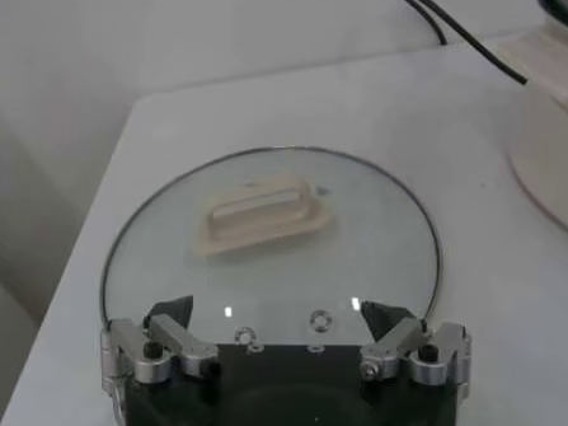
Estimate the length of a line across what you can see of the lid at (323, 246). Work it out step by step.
Actual size ≈ 28.5 cm
Opposite edges: (113, 246), (439, 246)
Size in pixels = 439 - 113 = 326 px
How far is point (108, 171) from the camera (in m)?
0.49
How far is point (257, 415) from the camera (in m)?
0.13
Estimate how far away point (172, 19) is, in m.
0.56
